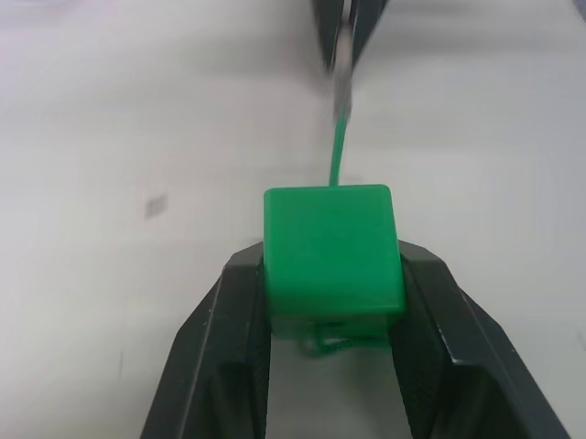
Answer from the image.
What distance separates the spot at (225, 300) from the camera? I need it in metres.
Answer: 0.066 metres
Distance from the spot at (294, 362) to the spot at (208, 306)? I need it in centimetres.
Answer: 3.0 centimetres
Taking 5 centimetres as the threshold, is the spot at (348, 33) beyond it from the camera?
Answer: Yes
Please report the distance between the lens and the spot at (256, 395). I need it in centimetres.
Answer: 6.2 centimetres
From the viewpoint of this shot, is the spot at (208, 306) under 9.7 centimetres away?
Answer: Yes
